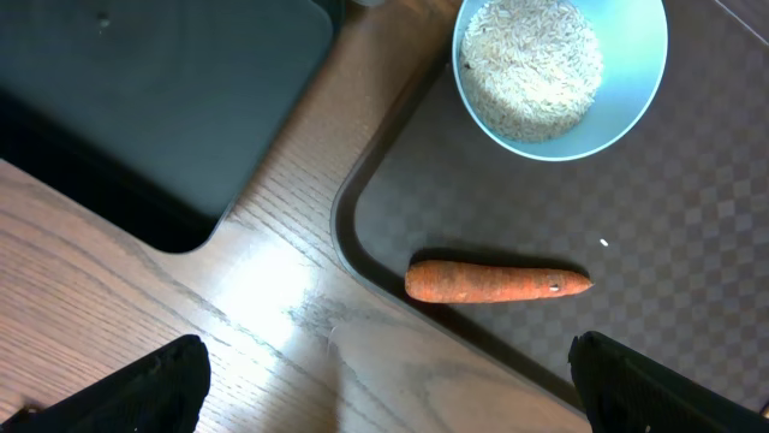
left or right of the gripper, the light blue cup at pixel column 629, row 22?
Should be right.
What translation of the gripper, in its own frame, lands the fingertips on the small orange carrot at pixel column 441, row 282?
You'd move 3.5 cm right, 7.6 cm down and 13.7 cm forward.
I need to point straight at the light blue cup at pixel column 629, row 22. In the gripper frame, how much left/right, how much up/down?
The alignment correction needed for the light blue cup at pixel column 629, row 22 in the gripper frame is 14.1 cm right and 7.5 cm up.
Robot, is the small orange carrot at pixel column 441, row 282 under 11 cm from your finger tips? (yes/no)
No
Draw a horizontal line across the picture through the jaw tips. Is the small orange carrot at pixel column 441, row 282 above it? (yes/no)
Yes.
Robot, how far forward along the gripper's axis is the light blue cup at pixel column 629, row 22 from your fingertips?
Roughly 18.2 cm.
